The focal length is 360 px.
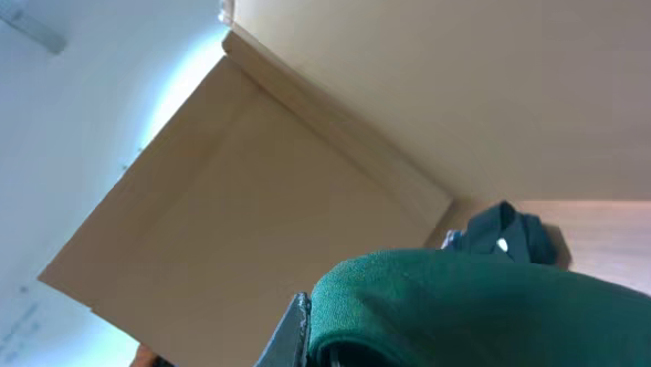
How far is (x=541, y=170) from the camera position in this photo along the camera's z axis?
0.662 meters

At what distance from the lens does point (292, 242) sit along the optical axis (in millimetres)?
967

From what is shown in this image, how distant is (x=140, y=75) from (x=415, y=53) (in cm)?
217.8

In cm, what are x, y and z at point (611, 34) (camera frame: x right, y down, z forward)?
(30.3, -15.7, 37.2)

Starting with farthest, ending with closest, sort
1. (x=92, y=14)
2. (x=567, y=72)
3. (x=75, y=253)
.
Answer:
1. (x=92, y=14)
2. (x=75, y=253)
3. (x=567, y=72)

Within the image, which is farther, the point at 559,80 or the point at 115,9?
the point at 115,9

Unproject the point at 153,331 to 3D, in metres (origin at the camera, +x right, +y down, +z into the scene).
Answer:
(-0.429, 0.368, 0.893)

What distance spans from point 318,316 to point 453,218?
98.1 centimetres

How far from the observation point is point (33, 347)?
2.063m

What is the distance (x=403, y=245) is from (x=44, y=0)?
8.494 feet

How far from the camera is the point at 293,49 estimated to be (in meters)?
0.860

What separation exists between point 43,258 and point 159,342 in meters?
1.742

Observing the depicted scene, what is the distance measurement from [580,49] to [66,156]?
255.9cm

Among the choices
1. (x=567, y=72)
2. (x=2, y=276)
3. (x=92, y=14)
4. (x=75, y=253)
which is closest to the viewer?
(x=567, y=72)

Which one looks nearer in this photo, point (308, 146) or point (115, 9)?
point (308, 146)

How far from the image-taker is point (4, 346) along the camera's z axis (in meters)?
2.034

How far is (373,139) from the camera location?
1.006 m

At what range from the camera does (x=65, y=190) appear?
7.048ft

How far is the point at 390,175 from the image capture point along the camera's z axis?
1010 millimetres

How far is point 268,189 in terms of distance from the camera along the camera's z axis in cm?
96.5

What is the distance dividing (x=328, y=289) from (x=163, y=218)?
91.9 cm

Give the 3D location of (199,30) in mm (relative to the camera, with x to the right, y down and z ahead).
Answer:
(-833, -1014, 2346)

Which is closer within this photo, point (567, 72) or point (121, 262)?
point (567, 72)
